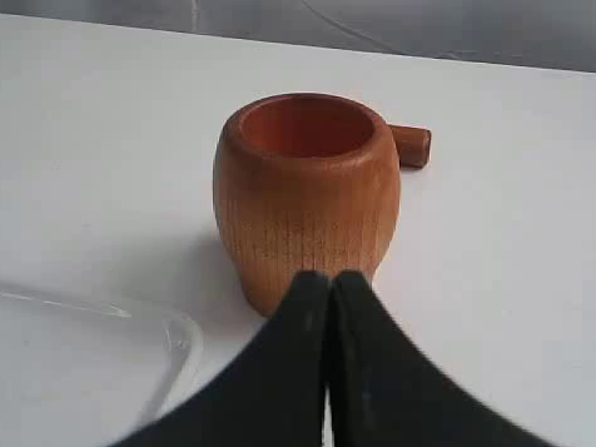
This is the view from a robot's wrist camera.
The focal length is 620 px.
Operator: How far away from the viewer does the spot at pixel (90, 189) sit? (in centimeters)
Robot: 45.0
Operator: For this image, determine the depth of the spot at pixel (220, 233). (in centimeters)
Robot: 31.6
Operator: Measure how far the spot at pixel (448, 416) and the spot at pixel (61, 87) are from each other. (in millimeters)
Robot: 579
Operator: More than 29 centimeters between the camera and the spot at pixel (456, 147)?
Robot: yes
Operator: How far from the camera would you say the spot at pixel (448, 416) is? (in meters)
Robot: 0.069
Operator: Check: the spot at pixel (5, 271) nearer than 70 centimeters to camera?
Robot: yes
